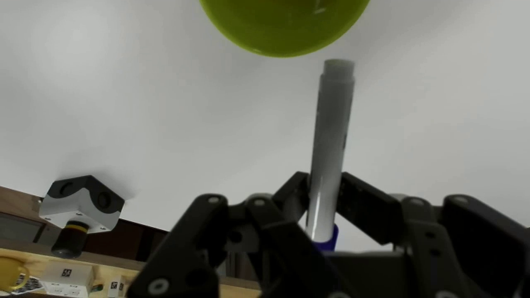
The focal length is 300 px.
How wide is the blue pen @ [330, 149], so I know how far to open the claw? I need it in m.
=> 0.015 m
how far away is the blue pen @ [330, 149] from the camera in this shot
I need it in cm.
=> 14.3 cm
